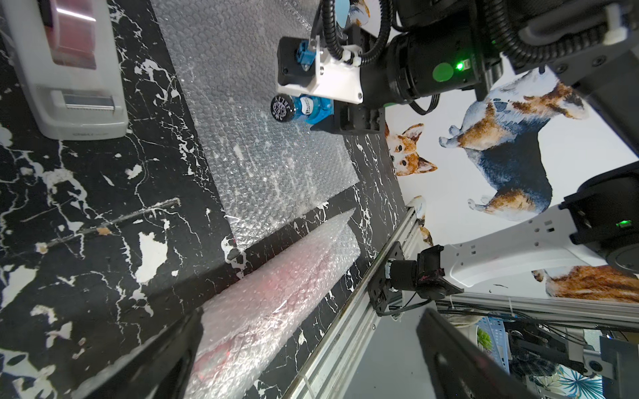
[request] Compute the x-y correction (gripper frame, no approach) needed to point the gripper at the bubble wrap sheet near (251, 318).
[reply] 5.4cm left, 9.5cm down
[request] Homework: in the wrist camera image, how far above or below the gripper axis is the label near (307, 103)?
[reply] 6.1cm up
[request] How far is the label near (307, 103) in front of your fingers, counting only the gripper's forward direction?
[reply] 19.9cm
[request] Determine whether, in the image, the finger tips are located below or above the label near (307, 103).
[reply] below
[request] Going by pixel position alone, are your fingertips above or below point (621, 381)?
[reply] above
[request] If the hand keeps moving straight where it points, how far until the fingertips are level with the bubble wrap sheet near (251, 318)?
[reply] 7.0cm
